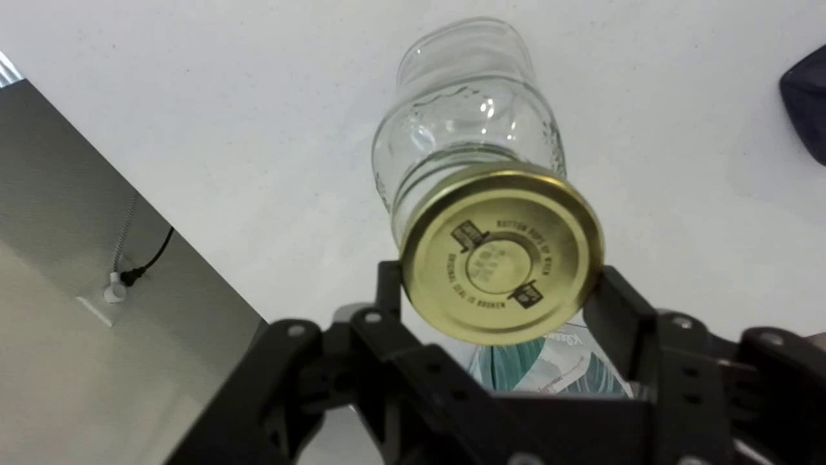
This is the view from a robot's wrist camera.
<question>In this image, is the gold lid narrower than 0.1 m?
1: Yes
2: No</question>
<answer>1</answer>
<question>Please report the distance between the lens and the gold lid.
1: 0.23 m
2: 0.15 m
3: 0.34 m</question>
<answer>2</answer>
